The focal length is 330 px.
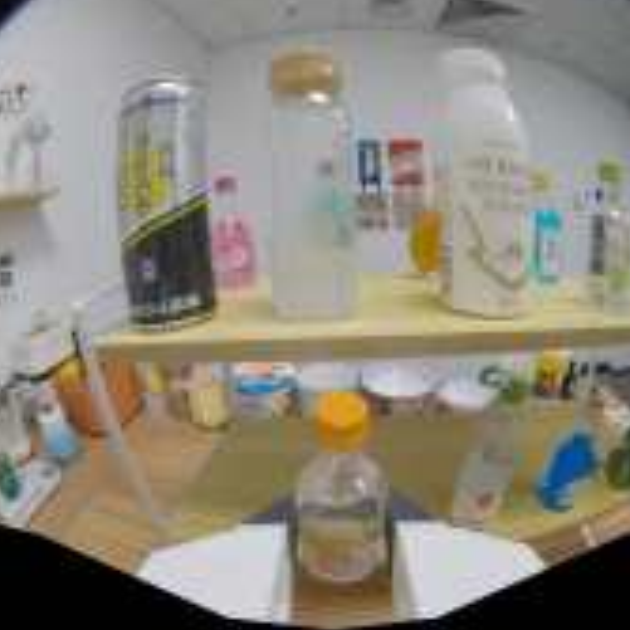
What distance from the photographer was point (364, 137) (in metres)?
1.729

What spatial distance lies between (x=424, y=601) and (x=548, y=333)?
0.423ft

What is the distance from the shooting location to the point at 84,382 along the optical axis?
53.5 centimetres

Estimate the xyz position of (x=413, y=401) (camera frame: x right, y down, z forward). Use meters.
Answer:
(0.176, 0.155, 0.560)

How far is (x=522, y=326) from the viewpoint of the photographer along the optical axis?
132mm

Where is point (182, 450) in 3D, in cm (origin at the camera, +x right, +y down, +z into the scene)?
(-25.6, 25.5, 55.7)

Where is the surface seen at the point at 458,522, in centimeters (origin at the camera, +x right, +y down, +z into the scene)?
(10.5, 15.3, 19.2)

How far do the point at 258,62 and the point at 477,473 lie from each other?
92.76 inches

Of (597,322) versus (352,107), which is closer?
(597,322)

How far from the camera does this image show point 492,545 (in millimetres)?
63

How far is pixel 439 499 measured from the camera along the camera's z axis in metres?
0.228

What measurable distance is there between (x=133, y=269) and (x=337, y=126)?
125mm

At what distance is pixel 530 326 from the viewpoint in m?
0.130

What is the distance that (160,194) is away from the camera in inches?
5.71

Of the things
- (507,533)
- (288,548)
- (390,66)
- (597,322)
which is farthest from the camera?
(390,66)

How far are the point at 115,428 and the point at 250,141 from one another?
201.5 centimetres

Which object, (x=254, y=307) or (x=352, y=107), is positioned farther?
(x=352, y=107)

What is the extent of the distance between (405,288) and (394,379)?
42.9 cm

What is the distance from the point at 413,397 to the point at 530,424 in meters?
0.263

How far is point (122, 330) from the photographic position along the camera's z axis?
0.180 m

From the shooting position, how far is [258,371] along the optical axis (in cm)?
63.1

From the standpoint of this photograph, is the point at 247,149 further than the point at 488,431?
Yes

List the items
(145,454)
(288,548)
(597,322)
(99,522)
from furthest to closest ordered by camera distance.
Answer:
(145,454), (99,522), (597,322), (288,548)
